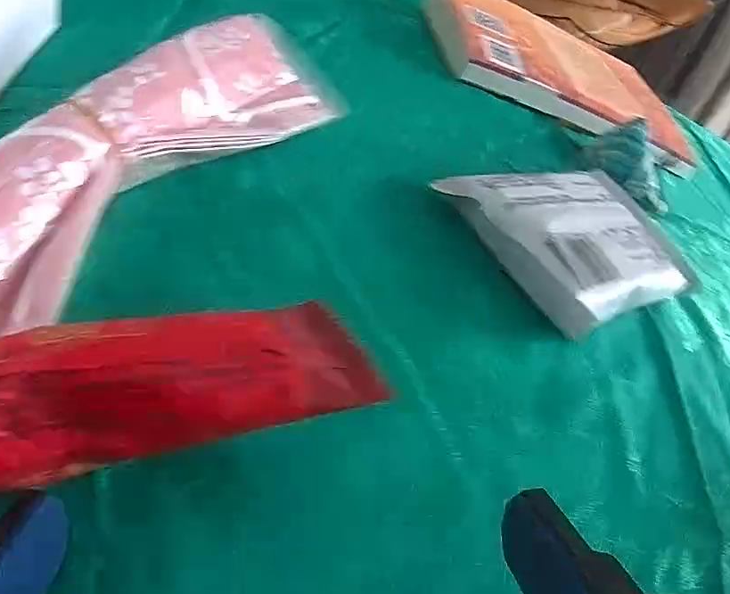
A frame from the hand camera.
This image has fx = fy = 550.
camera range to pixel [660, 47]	2.13 metres
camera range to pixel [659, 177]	0.35 metres
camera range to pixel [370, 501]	0.13 metres
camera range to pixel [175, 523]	0.11 metres
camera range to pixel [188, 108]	0.18 metres
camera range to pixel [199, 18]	0.28 metres
